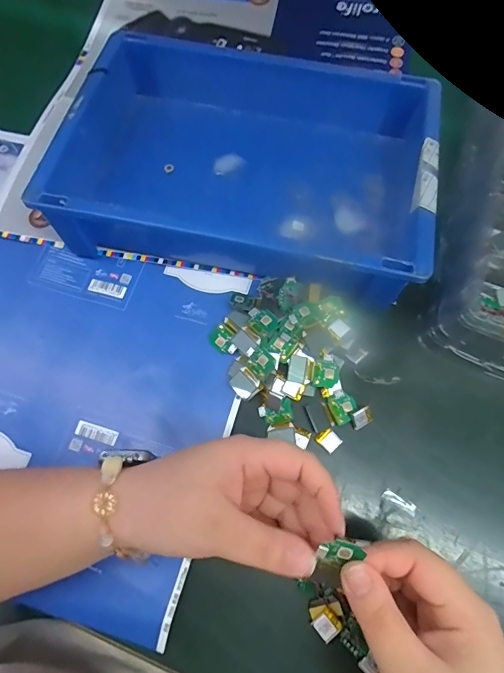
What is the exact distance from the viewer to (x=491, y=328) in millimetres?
287

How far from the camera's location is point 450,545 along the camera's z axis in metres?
0.289

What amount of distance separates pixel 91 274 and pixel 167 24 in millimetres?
357

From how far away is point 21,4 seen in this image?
0.890 m

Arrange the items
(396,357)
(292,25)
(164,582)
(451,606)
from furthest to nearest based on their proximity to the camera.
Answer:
(292,25)
(396,357)
(164,582)
(451,606)

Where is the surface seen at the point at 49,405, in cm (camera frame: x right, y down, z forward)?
(-16.2, 5.5, 32.1)

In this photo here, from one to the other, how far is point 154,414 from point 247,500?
10.4cm

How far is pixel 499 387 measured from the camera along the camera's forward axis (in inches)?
12.63

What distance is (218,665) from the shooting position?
10.57 inches

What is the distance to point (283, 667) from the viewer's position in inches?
10.54

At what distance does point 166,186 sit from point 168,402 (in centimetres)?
20.0

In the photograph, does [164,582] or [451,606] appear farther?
[164,582]

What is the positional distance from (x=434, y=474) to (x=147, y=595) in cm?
22.3

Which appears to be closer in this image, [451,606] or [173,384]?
[451,606]

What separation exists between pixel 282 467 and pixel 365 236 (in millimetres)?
215

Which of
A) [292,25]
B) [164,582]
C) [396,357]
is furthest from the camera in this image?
[292,25]

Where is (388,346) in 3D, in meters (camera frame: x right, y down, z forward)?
(0.113, 0.008, 0.333)

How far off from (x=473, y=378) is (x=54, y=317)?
1.151 feet

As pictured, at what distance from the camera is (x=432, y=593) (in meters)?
0.205

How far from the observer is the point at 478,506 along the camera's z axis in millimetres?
295

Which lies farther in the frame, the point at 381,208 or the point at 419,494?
the point at 381,208

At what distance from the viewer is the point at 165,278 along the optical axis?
35.4cm

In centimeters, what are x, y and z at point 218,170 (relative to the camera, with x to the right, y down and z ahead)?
(-3.2, -15.7, 38.0)
